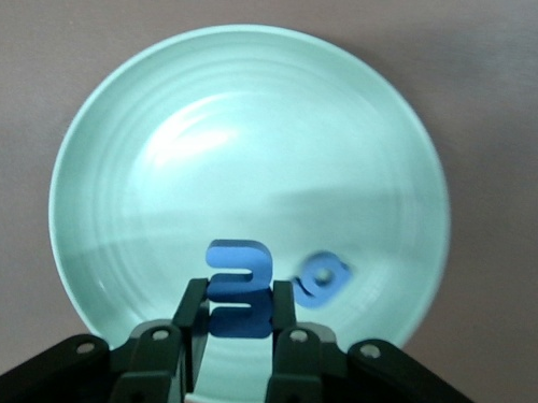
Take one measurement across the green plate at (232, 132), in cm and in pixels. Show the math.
Real span ≈ 19.3 cm
Opposite edges: (52, 184), (445, 188)
Span in the image = √((445 − 52)² + (188 − 184)²) = 393 px
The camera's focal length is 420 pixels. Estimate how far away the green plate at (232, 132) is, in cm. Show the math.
Distance = focal length × real span ÷ span in the image = 420 × 19.3 ÷ 393 = 20.6 cm
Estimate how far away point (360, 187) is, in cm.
22.4
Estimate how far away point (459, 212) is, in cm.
22.8
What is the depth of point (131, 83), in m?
0.206
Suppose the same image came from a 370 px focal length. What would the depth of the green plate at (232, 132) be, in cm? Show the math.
Distance = focal length × real span ÷ span in the image = 370 × 19.3 ÷ 393 = 18.2 cm
